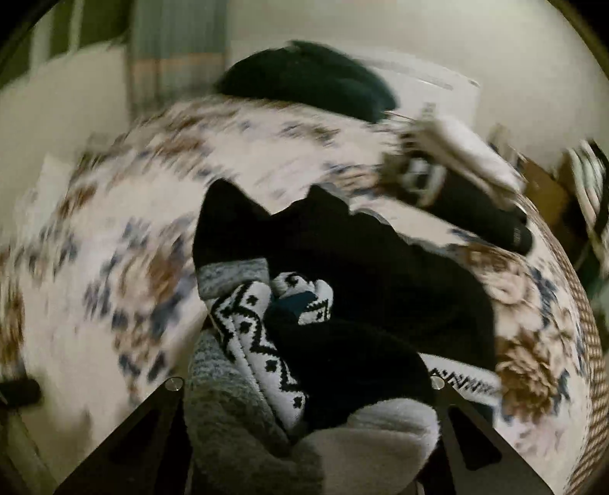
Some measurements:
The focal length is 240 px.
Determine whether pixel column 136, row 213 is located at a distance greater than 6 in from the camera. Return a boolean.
True
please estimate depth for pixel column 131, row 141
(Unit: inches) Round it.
23 in
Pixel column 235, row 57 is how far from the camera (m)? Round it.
1.35 m
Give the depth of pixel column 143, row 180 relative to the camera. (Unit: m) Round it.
0.40 m
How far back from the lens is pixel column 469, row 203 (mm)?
344 mm
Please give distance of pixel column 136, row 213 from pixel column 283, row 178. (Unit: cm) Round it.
26 cm
